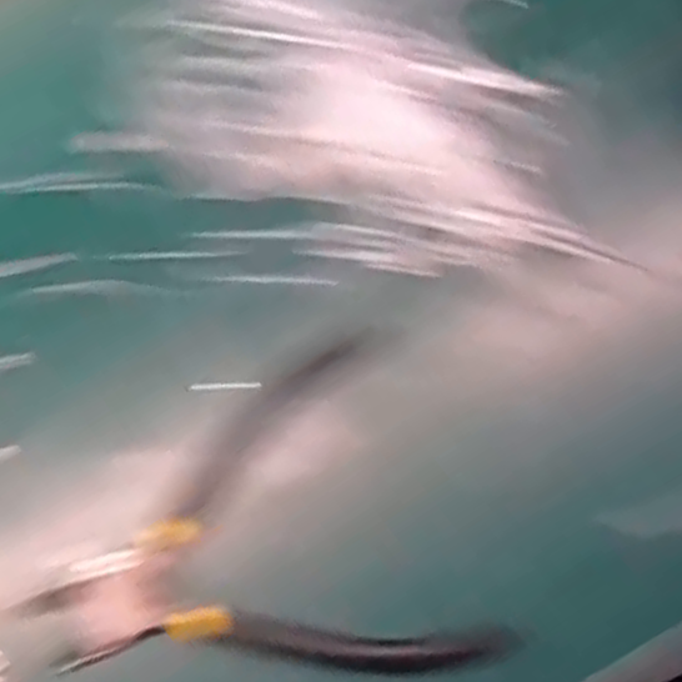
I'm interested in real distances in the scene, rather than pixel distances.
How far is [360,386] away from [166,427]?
7.1 cm

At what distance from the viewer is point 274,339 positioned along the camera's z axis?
1.184 feet

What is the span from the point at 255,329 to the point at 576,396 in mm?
119

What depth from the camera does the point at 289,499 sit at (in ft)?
1.164

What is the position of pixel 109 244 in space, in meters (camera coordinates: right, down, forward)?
(-0.086, -0.036, 0.369)

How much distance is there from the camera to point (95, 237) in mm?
370

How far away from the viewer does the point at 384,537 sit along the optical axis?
1.177ft

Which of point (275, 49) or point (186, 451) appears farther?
point (275, 49)

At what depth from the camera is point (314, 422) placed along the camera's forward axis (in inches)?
14.09

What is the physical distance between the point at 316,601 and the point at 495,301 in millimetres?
126

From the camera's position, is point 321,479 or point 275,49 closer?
point 321,479

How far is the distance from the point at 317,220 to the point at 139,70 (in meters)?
0.094

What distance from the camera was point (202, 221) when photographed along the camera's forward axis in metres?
0.371

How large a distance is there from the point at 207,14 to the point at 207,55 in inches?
0.73

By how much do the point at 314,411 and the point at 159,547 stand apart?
0.073 metres

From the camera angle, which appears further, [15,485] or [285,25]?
[285,25]

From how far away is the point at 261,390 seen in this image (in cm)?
35.6

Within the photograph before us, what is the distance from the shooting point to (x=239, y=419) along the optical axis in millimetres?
354

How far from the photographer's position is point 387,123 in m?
0.383

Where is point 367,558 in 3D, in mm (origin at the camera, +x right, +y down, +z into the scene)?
(10, 79, 357)

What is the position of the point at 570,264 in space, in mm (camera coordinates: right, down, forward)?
(84, -28, 370)
